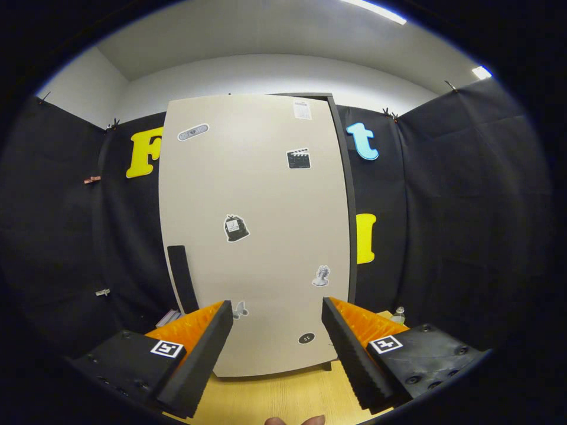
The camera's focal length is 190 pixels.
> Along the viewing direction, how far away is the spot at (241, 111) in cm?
34.9
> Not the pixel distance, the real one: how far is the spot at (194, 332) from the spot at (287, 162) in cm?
35.1
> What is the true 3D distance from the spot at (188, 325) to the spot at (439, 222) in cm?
113.7
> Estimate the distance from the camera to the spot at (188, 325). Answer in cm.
9.1
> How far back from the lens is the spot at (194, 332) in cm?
8.5
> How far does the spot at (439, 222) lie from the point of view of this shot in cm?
78.8
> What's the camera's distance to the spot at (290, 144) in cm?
37.3
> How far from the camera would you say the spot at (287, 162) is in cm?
37.1
